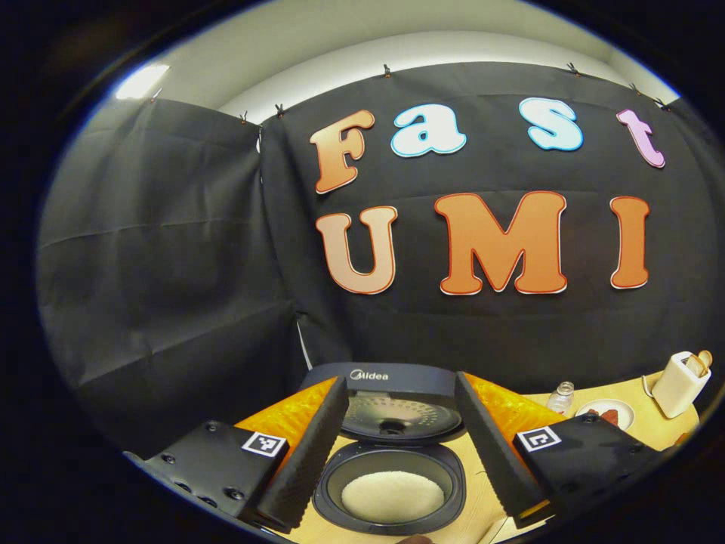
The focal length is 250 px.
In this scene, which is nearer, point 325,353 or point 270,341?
point 270,341

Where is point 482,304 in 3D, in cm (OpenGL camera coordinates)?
(34.4, -10.6, -62.7)

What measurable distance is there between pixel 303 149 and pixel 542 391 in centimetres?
138.9

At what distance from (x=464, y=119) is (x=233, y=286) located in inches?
39.74

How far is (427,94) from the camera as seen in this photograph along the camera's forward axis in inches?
24.04

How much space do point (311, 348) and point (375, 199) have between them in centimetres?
80.3

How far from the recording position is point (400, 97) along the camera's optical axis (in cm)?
65.7

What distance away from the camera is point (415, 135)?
656 millimetres

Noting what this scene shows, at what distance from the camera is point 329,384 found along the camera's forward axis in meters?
0.14

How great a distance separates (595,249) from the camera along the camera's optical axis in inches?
17.23

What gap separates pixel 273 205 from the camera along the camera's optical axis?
98.4 cm

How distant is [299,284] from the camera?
1016mm

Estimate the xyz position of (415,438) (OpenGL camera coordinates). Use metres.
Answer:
(0.073, -0.299, -0.290)

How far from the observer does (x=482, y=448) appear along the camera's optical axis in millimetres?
73

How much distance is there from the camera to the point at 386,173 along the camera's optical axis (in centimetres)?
73.0

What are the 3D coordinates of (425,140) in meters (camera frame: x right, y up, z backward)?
(0.186, 0.478, -0.644)

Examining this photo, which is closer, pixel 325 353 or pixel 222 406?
pixel 222 406

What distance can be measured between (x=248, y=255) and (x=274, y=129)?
28.23 inches

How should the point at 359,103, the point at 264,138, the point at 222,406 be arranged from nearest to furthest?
the point at 222,406
the point at 359,103
the point at 264,138

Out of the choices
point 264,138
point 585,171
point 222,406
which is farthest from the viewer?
point 264,138

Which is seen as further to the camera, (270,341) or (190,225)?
(270,341)

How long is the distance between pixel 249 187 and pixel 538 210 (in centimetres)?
107.9

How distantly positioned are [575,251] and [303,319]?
3.511 feet
